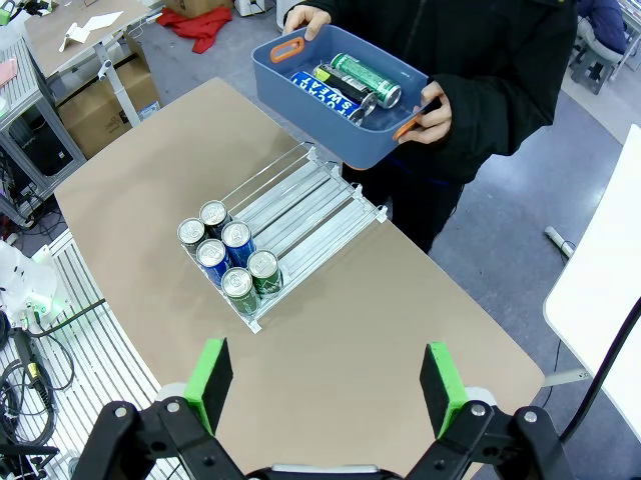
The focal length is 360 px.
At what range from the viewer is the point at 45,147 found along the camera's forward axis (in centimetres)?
163.3

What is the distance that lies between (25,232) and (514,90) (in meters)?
2.462

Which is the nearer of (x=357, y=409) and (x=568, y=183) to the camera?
(x=357, y=409)

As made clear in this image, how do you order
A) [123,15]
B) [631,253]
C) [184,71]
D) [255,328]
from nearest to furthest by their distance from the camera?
[255,328] → [631,253] → [123,15] → [184,71]

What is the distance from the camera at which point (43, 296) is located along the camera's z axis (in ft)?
2.525

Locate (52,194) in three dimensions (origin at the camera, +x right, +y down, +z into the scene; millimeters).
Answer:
(-1621, -335, 1754)

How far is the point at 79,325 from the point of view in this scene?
795mm

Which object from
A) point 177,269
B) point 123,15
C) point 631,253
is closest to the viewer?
point 177,269

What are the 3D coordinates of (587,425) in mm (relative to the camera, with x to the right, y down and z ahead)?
(1418, 931, 1354)

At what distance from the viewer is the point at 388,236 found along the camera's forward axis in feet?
2.549

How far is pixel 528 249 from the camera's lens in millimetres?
1800

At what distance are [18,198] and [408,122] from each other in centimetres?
215.8

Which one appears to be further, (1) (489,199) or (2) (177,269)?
(1) (489,199)

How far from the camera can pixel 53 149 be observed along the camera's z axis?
1631 millimetres

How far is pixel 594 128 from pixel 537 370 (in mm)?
2751

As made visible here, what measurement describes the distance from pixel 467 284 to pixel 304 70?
1.423 m

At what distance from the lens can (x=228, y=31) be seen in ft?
8.026

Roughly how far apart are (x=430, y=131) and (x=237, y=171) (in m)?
0.473

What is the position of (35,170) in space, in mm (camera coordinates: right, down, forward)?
(-1536, -429, 1489)

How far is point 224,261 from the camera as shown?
608 mm

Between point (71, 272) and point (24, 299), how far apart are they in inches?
6.66

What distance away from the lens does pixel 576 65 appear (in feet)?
8.297

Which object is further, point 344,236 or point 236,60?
point 236,60
